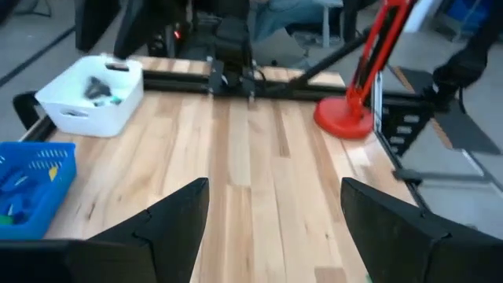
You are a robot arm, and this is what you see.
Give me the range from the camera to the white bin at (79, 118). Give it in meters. 0.481 meters
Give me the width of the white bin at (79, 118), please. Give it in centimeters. 22.3 centimeters
